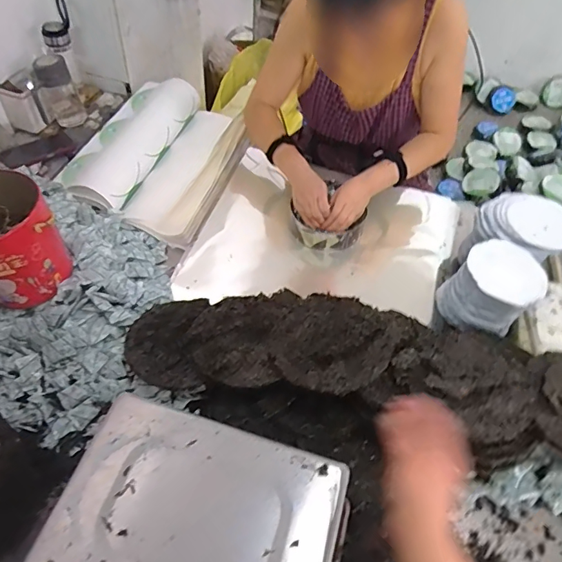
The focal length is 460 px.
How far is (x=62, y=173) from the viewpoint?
3.355ft

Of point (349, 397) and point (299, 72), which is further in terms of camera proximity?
point (299, 72)

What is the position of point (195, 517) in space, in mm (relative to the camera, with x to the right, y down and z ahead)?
(-101, 278, 527)

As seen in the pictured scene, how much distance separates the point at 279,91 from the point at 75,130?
0.526 meters

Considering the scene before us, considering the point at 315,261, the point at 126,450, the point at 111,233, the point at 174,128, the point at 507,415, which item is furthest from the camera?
the point at 174,128

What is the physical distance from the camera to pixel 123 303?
0.830 m

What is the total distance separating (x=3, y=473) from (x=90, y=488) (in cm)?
12.6

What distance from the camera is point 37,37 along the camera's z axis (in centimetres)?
108.2

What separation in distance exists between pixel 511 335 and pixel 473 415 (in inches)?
10.36

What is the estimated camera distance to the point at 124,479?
21.59 inches

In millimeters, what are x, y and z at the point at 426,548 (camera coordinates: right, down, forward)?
(116, 214, 366)

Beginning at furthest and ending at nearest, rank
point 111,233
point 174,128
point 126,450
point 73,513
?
point 174,128 → point 111,233 → point 126,450 → point 73,513

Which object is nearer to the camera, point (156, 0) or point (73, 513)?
point (73, 513)

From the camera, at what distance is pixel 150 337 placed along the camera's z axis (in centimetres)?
77.8

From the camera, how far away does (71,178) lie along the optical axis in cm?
99.5

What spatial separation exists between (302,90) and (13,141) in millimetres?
696

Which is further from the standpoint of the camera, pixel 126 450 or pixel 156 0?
pixel 156 0

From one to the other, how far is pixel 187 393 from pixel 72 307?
0.257 m

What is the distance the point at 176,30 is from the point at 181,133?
0.377 metres

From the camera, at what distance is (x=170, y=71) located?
1.371 m

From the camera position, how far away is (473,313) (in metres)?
0.845

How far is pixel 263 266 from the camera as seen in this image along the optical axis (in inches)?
48.22

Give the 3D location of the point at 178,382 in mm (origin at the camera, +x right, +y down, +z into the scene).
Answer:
(-165, 163, 726)
